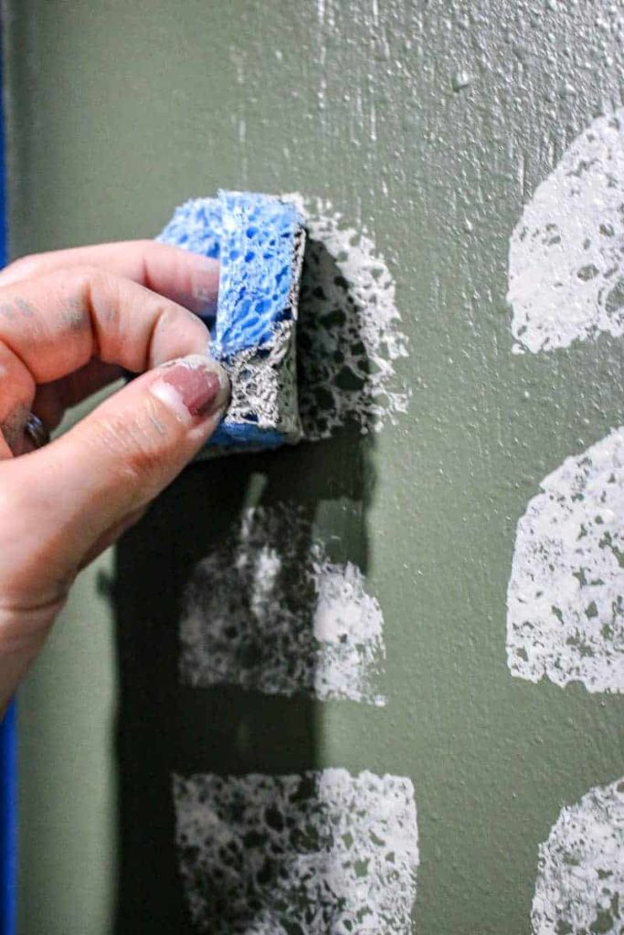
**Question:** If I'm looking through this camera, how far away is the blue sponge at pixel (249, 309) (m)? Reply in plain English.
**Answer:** The blue sponge at pixel (249, 309) sits 0.244 m from the camera.

